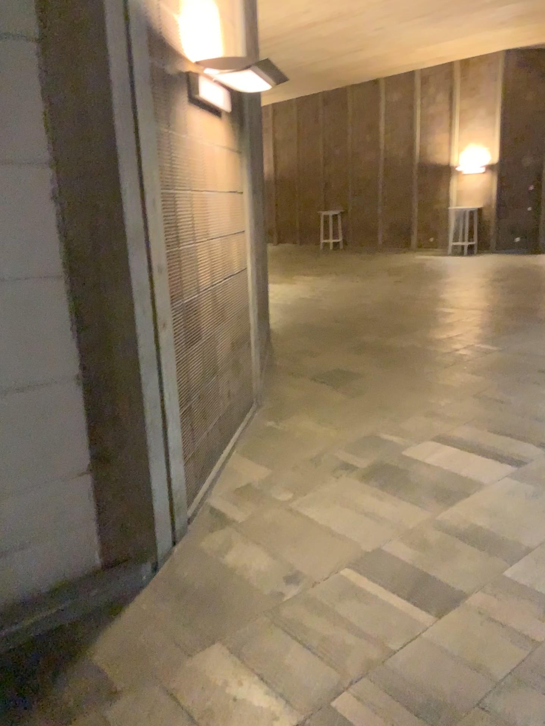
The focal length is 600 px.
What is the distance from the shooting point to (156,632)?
2170mm

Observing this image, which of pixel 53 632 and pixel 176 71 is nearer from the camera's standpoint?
pixel 53 632

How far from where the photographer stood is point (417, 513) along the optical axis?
294cm

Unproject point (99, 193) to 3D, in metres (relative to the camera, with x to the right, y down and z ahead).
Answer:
(-0.62, -0.59, 2.19)

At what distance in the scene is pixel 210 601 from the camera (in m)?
2.33

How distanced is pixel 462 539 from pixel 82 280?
197cm

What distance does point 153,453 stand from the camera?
8.14ft

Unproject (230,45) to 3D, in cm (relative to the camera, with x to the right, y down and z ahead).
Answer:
(-25, -190, 371)

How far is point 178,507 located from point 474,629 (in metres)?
1.36

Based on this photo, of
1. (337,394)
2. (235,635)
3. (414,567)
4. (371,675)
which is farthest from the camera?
(337,394)

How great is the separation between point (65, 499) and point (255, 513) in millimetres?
968

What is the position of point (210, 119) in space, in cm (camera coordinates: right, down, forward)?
(-33, -128, 327)

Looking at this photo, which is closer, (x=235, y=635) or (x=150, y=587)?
(x=235, y=635)

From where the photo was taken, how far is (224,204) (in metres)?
3.62

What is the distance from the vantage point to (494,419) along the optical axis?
13.6 ft

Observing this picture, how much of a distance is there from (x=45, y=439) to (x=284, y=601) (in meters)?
1.11

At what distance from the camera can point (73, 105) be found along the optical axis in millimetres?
2119

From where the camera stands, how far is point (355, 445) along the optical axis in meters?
3.80

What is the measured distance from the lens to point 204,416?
3236 millimetres

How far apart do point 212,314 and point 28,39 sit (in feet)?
5.46

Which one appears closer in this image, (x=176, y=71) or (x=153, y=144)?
(x=153, y=144)

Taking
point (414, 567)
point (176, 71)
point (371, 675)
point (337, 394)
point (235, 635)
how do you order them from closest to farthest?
1. point (371, 675)
2. point (235, 635)
3. point (414, 567)
4. point (176, 71)
5. point (337, 394)

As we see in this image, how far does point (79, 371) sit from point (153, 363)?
0.95ft
